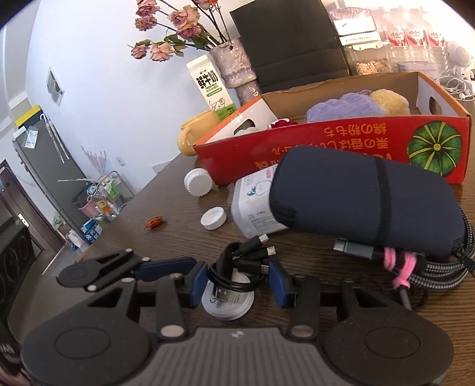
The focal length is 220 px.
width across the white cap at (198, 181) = 0.039 metres
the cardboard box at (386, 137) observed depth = 0.151 metres
